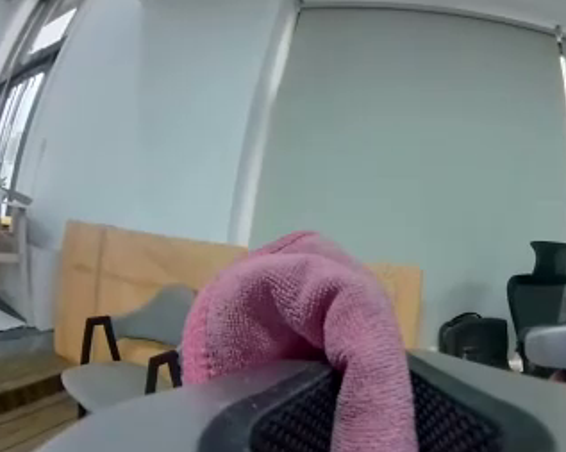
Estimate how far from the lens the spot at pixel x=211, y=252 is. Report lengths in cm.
127.3
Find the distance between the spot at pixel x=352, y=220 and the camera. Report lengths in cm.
130.0
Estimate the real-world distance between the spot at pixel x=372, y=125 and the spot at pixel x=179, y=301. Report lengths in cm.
128.1
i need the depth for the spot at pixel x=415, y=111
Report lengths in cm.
123.5
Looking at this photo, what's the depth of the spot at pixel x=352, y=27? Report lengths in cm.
141.0
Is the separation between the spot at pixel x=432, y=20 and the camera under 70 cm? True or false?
false
